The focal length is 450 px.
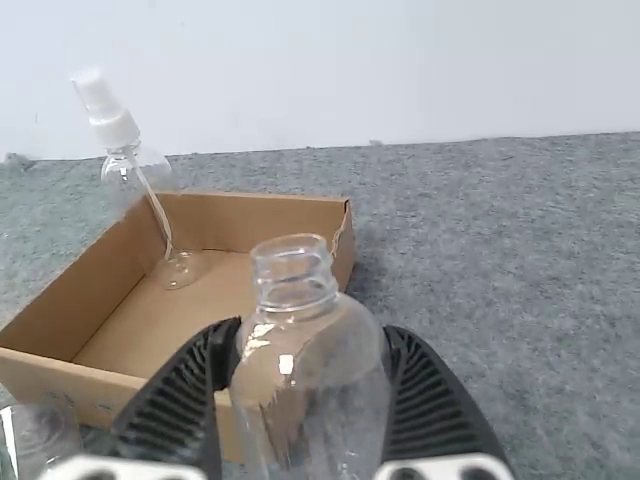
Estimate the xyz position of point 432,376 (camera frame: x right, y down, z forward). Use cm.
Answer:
(2.3, 3.0, 10.0)

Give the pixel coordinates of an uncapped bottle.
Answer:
(301, 341)

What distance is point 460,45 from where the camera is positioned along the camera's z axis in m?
0.383

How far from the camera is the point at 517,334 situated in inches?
9.93

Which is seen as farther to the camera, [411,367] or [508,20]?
[508,20]

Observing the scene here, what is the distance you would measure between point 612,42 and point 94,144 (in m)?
0.509

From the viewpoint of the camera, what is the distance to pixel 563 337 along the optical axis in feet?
0.809

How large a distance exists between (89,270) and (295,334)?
0.221m

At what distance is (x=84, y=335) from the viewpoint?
0.925ft

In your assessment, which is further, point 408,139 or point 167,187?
point 408,139

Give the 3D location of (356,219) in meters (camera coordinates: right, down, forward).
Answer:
(0.021, -0.017, 0.354)

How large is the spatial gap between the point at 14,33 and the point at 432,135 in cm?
41.5

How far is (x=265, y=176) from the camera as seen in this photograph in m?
0.424

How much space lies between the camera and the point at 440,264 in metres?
0.303

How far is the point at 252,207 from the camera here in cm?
30.8

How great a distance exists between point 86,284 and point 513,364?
253 millimetres

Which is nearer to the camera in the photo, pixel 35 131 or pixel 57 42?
pixel 57 42

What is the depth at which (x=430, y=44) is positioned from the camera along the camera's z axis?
386 millimetres
